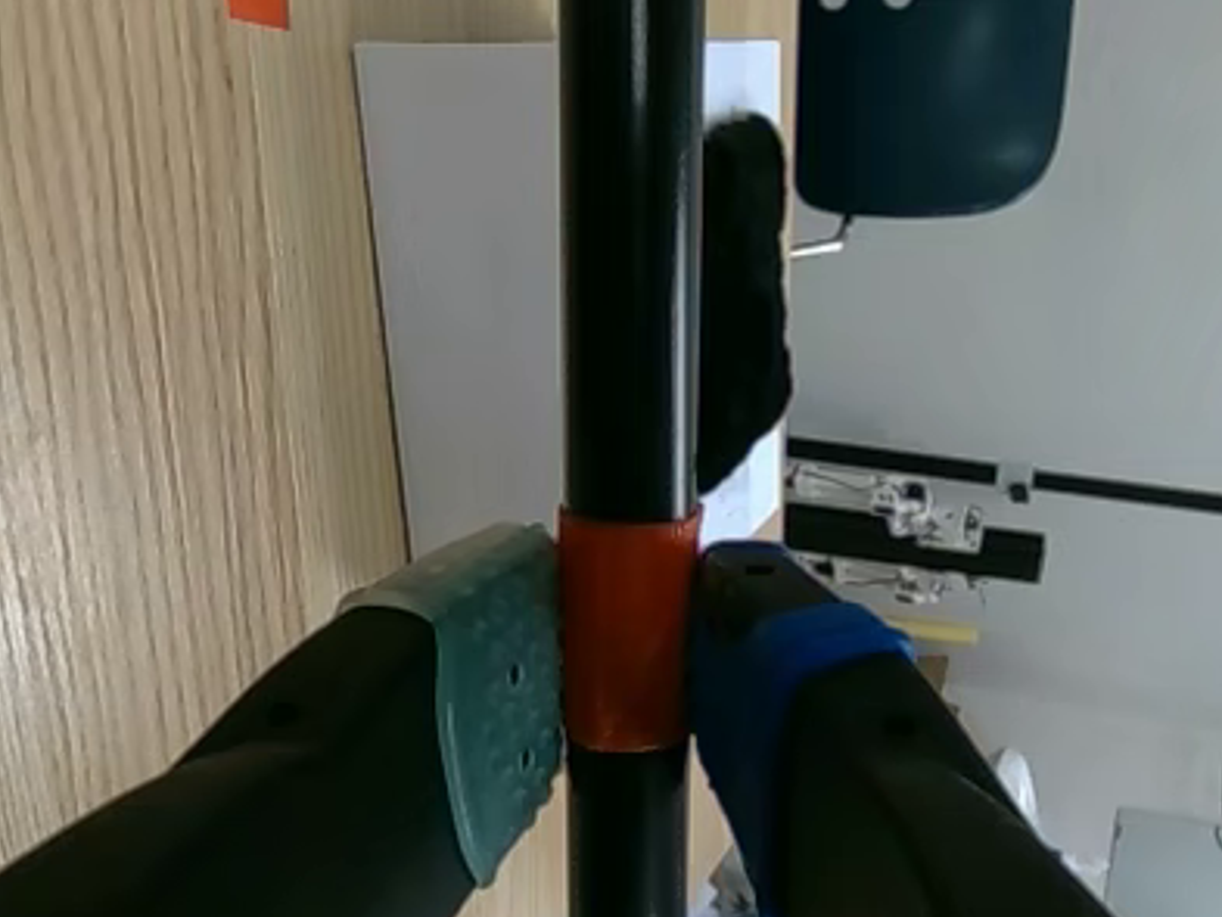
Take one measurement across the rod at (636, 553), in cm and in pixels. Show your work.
Actual span ~ 1.3 cm
Edge pixels: (558, 553), (694, 553)
Apparent span = 694 - 558 = 136 px
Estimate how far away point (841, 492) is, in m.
1.992
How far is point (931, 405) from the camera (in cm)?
186.5
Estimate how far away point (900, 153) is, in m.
1.046
